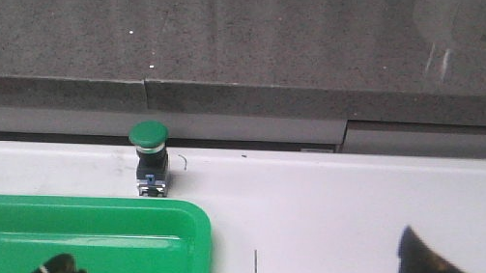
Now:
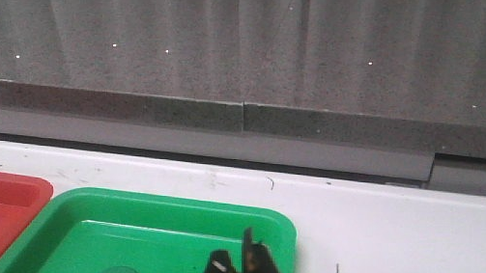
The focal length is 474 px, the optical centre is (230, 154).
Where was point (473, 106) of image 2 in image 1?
[384, 67]
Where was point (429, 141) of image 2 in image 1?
[341, 109]
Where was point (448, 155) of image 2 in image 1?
[361, 121]
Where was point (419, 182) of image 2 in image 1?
[334, 146]
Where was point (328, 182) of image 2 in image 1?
[244, 155]
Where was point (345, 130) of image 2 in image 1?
[256, 103]
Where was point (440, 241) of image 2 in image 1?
[354, 212]
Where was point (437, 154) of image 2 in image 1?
[349, 121]
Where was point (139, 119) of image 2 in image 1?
[26, 103]
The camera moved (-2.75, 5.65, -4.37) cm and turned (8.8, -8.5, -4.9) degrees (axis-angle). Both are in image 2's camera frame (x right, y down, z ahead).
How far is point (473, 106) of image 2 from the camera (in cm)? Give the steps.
Same point in image 1: (384, 67)
Lens distortion: small
With the camera's turn undone = (384, 67) rotated by (-8.8, 8.5, 4.9) degrees = (468, 155)
Parallax in y = 155 - 106 = 49 px
Pixels from centre = 155 - 154 = 1 px
Depth = (focal length · move down - pixels from centre · move ahead) / parallax = (474 · 5.65 - 1 · (-4.37)) / 49 = (2678.1 - (-4.37)) / 49 = 2682.47 / 49 = 54.7 cm
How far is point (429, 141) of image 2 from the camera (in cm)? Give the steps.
Same point in image 1: (341, 109)
Lens distortion: small
With the camera's turn undone = (341, 109) rotated by (-8.8, 8.5, 4.9) degrees = (419, 195)
Parallax in y = 195 - 141 = 54 px
Pixels from centre = 195 - 154 = 41 px
Depth = (focal length · move down - pixels from centre · move ahead) / parallax = (474 · 5.65 - 41 · (-4.37)) / 54 = (2678.1 - (-179.17)) / 54 = 2857.27 / 54 = 52.9 cm
